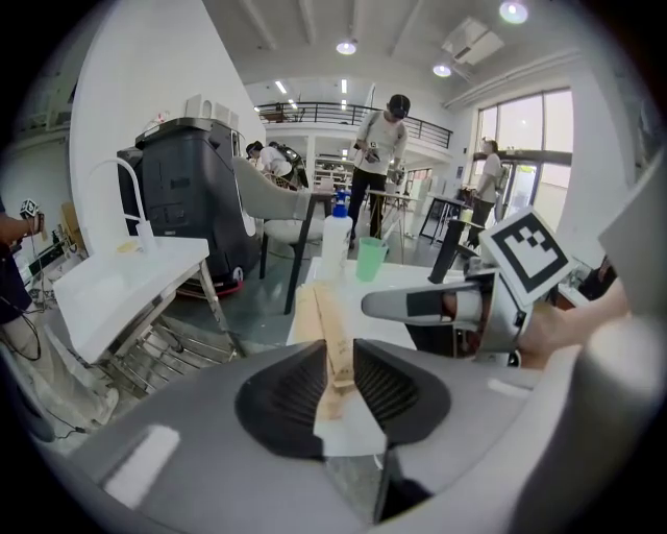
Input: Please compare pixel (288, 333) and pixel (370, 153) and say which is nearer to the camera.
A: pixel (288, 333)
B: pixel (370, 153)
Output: A
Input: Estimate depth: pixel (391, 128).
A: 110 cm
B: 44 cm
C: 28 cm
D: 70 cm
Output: A
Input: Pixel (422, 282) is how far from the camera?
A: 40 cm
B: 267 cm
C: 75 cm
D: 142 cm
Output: A
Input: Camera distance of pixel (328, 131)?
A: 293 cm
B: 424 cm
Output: B
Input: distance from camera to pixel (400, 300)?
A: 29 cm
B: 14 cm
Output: B
